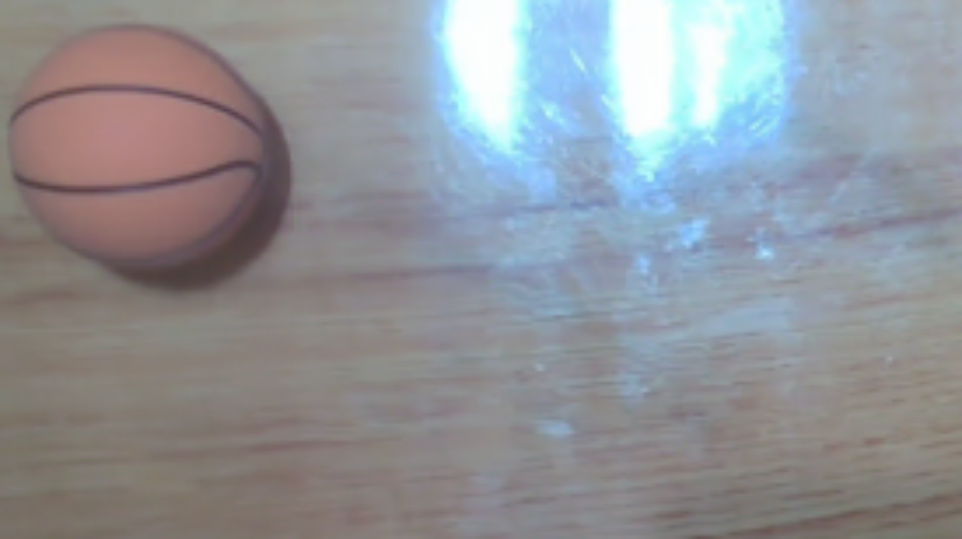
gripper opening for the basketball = 2.3 in
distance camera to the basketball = 14.5 in
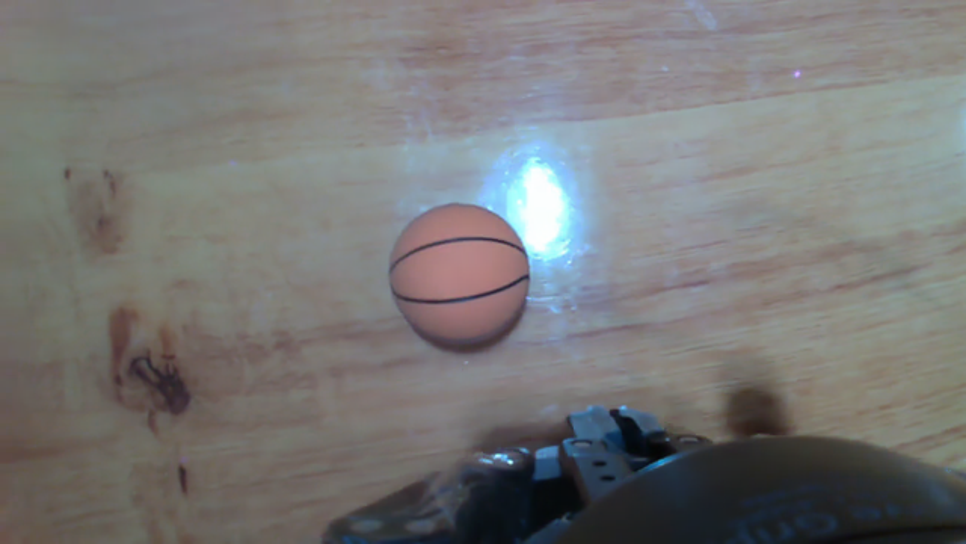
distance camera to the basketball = 10.5 in
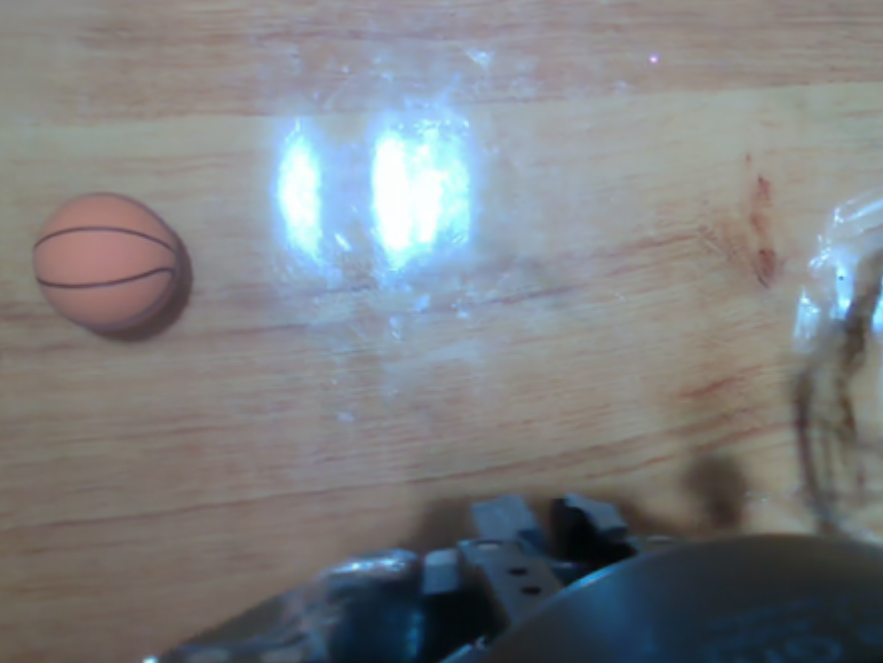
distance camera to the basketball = 14.7 in
